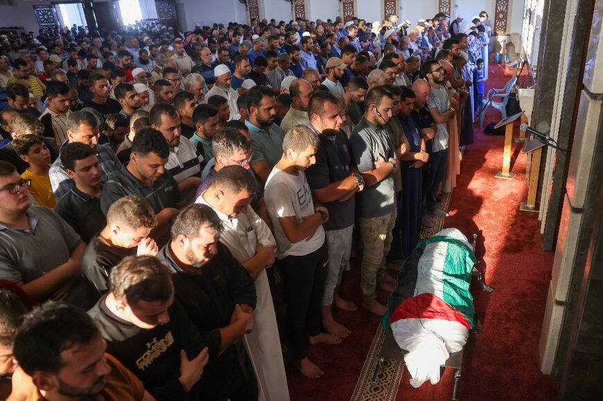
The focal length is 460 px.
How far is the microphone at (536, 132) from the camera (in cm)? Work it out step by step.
Edge pixels: (521, 125), (549, 138)
True size parallel to the image plane ≈ 24.3 cm
Apparent size = √((549 - 521)² + (138 - 125)²) = 31 px
Distance from the camera = focal length · true size / apparent size = 460 · 24.3 / 31 = 360.6 cm
